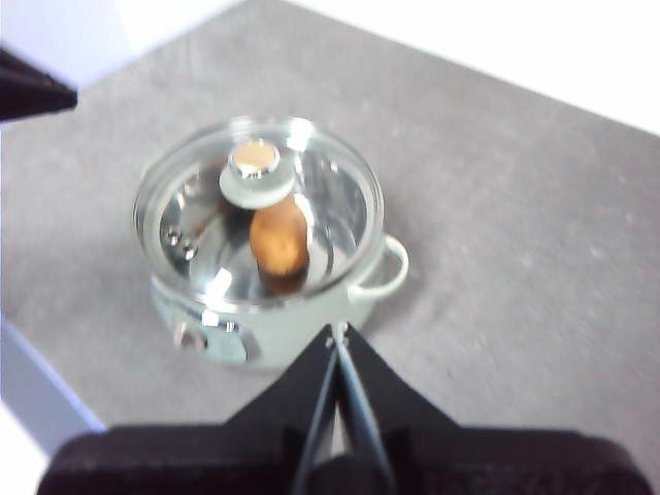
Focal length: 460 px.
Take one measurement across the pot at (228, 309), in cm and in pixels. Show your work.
True size: about 23.5 cm
Edge pixels: (151, 285), (381, 192)
Size in the image = sqrt((381 - 151)^2 + (285 - 192)^2) = 248 px
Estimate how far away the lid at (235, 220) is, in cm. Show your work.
True size: about 23.5 cm
Edge pixels: (146, 255), (369, 169)
Size in the image = sqrt((369 - 146)^2 + (255 - 169)^2) = 239 px
Depth = focal length * true size / size in the image = 460 * 23.5 / 239 = 45.2 cm
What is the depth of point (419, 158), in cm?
70.0
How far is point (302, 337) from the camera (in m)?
0.433
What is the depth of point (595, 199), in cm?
63.6
